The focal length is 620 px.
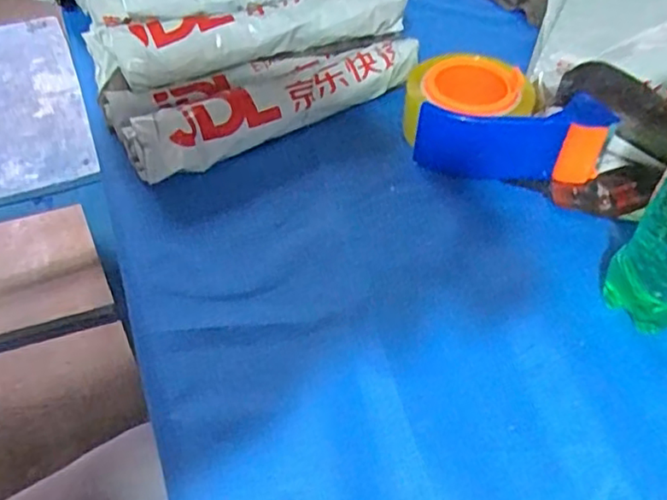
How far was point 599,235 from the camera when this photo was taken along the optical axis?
18.84 inches

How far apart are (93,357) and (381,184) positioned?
76.7cm

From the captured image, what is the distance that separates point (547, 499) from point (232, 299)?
0.23m

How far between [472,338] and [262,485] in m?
0.17

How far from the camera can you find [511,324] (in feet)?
1.38

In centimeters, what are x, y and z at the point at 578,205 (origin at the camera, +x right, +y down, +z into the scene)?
(19.6, -3.6, 49.9)

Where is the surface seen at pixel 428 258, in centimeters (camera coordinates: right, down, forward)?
(7.0, 0.6, 46.0)

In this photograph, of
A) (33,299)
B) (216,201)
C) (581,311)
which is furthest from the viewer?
(33,299)

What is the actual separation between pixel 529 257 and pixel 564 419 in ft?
0.42

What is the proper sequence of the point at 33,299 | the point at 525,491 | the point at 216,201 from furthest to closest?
the point at 33,299, the point at 216,201, the point at 525,491

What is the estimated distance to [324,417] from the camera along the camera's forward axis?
375mm

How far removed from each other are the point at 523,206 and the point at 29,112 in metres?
0.70

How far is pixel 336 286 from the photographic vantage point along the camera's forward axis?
437 mm

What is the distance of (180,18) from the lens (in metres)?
0.52

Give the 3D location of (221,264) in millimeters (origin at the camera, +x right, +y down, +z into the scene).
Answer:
(-81, 10, 450)

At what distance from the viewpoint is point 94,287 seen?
47.21 inches

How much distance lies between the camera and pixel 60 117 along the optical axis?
2.850 ft

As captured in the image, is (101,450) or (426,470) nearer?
(426,470)

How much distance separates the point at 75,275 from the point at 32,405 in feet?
0.88

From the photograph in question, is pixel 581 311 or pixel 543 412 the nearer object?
pixel 543 412

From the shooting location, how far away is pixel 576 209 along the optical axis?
497 millimetres

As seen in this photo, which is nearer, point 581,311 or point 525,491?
point 525,491

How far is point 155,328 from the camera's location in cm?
41.4
